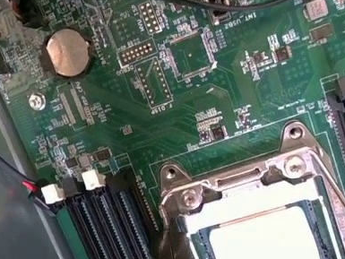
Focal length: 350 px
how far away is the cpu near (x=269, y=241) from the motherboard near (x=213, y=65)
(in centimeters) Tell me briefly.
Answer:
roughly 8.0 centimeters
how far is the spot at pixel (x=228, y=94) from the spot at pixel (x=175, y=95) in real life
(in centimeters) Tell me briefly.
Answer:
Estimated: 2.2 centimeters.
Depth to the motherboard near (x=213, y=65), please. (in centimeters) Tell me briefly.
Answer:
15.3 centimeters from the camera.
Can you tell how far the cpu near (x=269, y=241) is from the camera, in centimeters? Tell me briefly.
Answer:
Roughly 15.6 centimeters.
Measure the spot at pixel (x=37, y=166) to the spot at pixel (x=85, y=227), straight line. (in centimeters) Tell me briefly.
Answer:
Straight line: 3.9 centimeters.
If I drew a straight line from the spot at pixel (x=6, y=114) to the spot at pixel (x=333, y=254), how long would it be, in centimeters? Answer in a sentence.
Answer:
The distance is about 16.3 centimeters.
